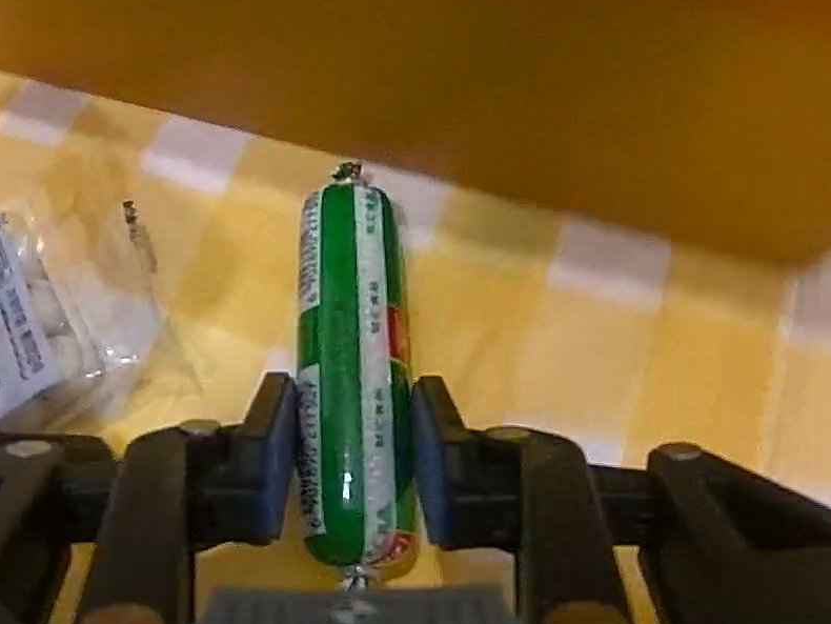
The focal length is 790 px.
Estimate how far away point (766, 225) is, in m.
0.151
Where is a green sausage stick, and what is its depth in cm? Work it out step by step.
Position in the image: (353, 343)
Edges: (294, 378), (411, 372)
Size in pixels = √((411 - 294)² + (378 - 372)²) = 117 px
Physical size ≈ 2.0 cm
Depth = focal length × physical size / size in pixels = 790 × 2.0 / 117 = 13.5 cm
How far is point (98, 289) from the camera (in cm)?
18.5
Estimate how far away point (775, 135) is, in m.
0.126
